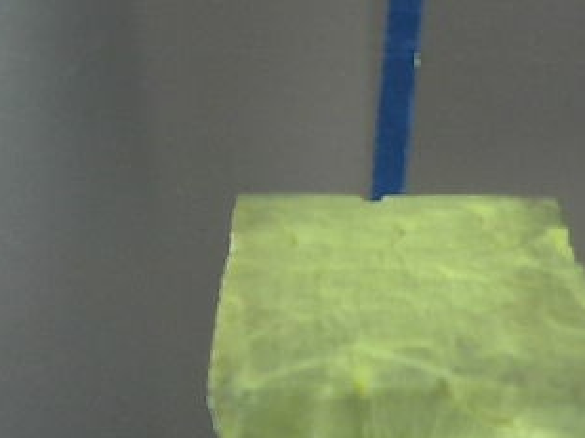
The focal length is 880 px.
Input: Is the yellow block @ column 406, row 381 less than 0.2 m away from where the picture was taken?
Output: yes
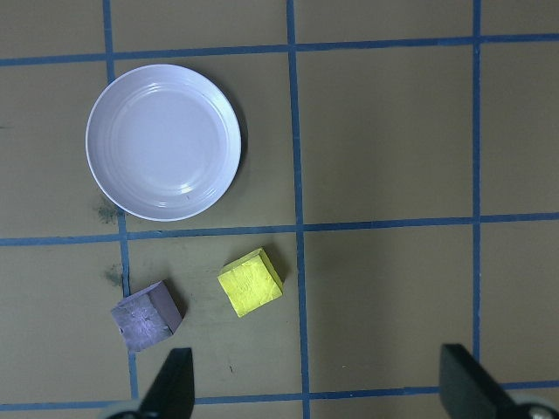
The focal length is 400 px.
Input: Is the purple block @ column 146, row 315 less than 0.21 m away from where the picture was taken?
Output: no
